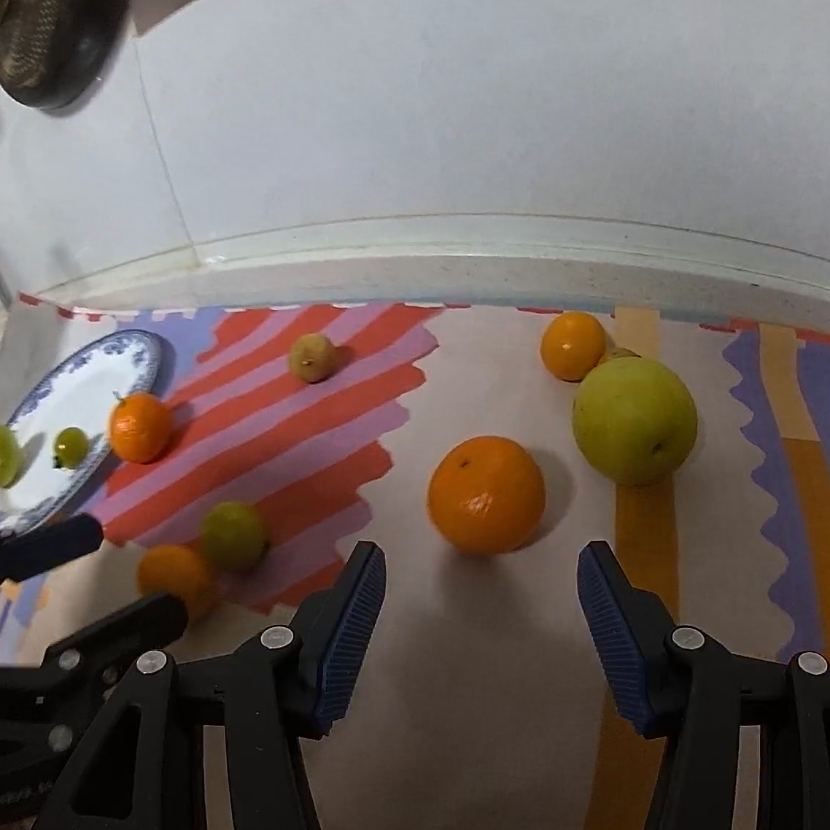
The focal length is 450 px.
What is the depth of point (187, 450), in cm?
21.1
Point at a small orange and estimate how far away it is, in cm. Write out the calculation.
Location: (573, 345)
Edges: (548, 368), (597, 319)
Size in pixels = √((597 - 548)² + (368 - 319)²) = 69 px
Real size ≈ 3.4 cm
Distance = focal length · real size / size in pixels = 450 · 3.4 / 69 = 22.2 cm
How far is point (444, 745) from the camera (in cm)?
11.7
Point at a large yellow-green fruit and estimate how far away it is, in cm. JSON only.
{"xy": [633, 419], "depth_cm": 15.3}
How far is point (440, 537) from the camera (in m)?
0.169
